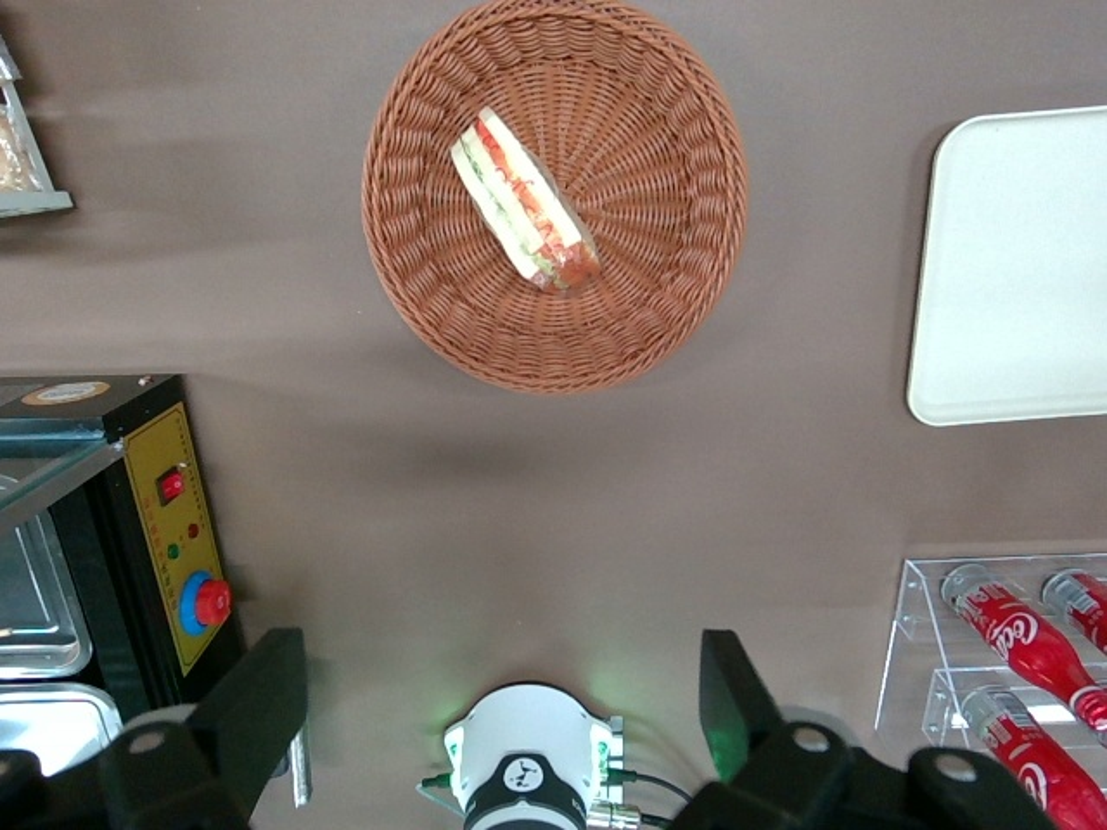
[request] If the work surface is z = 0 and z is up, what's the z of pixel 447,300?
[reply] 0.9 inches.
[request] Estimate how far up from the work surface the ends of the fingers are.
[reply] 18.0 inches.
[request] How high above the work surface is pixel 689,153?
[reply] 0.8 inches.
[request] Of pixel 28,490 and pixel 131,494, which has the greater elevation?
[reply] Pixel 28,490.
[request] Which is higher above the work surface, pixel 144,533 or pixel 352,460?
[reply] Pixel 144,533.
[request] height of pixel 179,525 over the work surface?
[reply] 2.6 inches.
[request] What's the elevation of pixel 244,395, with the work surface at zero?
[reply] 0.0 inches.
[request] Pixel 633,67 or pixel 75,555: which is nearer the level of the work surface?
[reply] Pixel 633,67.
